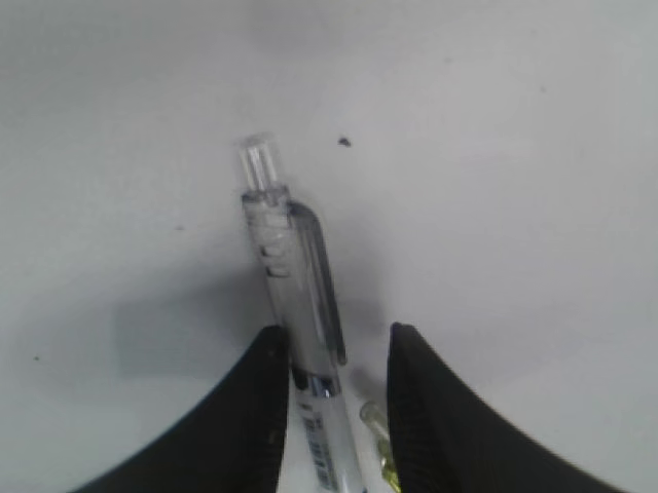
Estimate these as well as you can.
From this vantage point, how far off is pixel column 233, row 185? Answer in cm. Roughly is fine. about 12 cm
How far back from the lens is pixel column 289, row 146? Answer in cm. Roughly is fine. about 12 cm
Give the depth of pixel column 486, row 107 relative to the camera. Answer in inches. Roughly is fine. about 5 in
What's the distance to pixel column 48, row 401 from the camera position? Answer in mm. about 124 mm
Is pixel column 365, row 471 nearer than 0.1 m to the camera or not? no
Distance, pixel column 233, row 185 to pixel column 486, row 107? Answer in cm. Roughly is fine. about 6 cm
